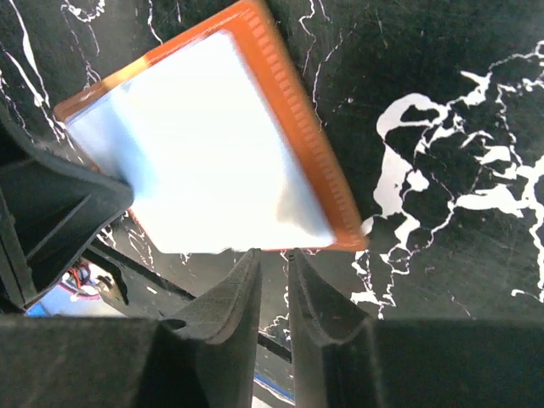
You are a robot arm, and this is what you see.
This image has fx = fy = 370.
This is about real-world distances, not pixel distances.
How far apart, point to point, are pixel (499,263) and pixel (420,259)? 0.028 meters
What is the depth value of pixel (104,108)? 0.183 meters
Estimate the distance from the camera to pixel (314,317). 0.078 meters
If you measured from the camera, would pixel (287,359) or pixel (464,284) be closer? pixel (464,284)
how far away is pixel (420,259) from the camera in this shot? 0.148 meters
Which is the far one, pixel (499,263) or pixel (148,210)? pixel (148,210)
